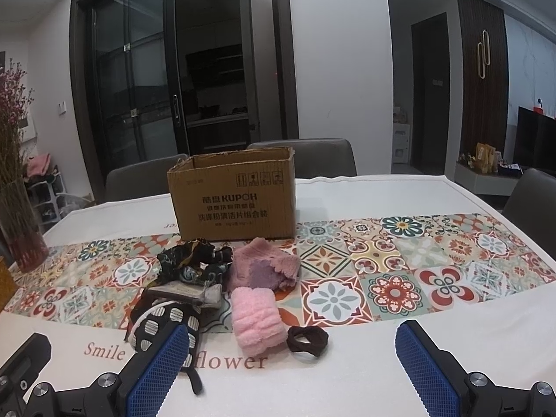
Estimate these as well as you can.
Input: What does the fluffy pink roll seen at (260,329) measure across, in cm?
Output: The fluffy pink roll seen at (260,329) is roughly 5.3 centimeters across.
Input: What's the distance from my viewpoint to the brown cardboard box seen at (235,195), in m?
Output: From where the picture was taken, the brown cardboard box seen at (235,195) is about 0.466 meters away.
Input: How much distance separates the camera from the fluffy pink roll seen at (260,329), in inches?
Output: Measured from the camera, the fluffy pink roll seen at (260,329) is 11.0 inches away.
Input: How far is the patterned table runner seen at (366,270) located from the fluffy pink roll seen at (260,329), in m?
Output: As the crow flies, the patterned table runner seen at (366,270) to the fluffy pink roll seen at (260,329) is 0.215 meters.
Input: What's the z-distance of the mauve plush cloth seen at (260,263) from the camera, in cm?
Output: From the viewpoint of this photo, the mauve plush cloth seen at (260,263) is 42.6 centimeters away.
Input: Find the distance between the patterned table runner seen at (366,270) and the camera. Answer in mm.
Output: The camera sees the patterned table runner seen at (366,270) at a depth of 420 millimeters.
